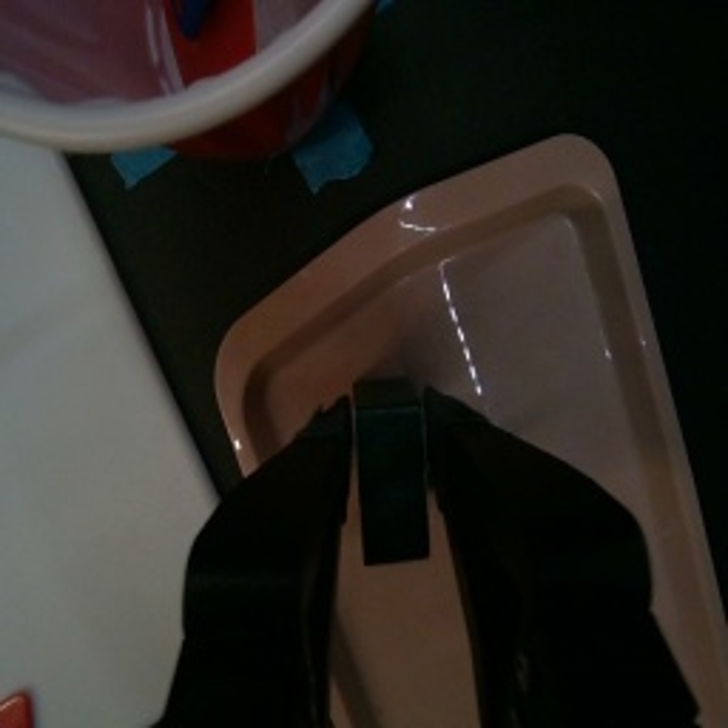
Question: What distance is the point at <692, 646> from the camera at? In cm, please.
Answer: 17.2

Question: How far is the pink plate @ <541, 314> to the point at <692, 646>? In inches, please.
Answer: 4.6

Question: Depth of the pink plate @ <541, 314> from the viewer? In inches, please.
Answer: 6.3

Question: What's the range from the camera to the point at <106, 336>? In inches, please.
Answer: 6.2

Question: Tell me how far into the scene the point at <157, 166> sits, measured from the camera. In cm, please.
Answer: 15.4

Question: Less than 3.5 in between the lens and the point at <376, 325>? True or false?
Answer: false

